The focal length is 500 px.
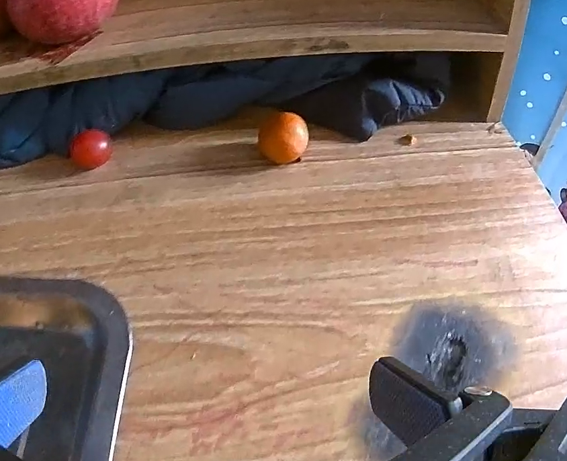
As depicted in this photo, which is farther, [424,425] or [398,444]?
[398,444]

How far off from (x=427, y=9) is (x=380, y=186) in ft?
0.395

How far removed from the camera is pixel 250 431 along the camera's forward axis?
0.190m

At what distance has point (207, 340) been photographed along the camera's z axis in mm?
216

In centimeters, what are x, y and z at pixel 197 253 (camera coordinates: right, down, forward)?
(-4.3, 1.2, 24.8)

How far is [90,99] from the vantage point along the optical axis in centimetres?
27.9

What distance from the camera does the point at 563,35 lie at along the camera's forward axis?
345 millimetres

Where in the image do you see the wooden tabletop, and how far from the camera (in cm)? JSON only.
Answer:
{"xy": [269, 248], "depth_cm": 25.1}

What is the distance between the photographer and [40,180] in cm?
28.6

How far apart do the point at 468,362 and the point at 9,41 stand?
323 millimetres

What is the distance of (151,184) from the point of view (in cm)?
28.1

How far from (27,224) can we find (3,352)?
84 mm

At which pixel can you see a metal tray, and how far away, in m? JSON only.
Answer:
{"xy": [108, 316], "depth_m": 0.207}

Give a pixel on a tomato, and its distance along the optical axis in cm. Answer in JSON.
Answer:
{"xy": [91, 149], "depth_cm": 28.0}

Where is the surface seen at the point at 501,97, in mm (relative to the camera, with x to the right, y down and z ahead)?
(149, -88, 308)

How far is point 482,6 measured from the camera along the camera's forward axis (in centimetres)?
29.3

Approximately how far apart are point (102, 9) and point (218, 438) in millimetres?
234

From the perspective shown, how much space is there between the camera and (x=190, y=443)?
0.185 metres

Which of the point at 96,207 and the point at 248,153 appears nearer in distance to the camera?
the point at 96,207

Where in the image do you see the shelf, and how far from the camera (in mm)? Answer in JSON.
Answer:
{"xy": [269, 27], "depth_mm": 271}

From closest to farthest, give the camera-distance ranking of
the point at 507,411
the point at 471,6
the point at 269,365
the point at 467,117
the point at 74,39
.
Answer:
the point at 507,411 → the point at 269,365 → the point at 74,39 → the point at 471,6 → the point at 467,117
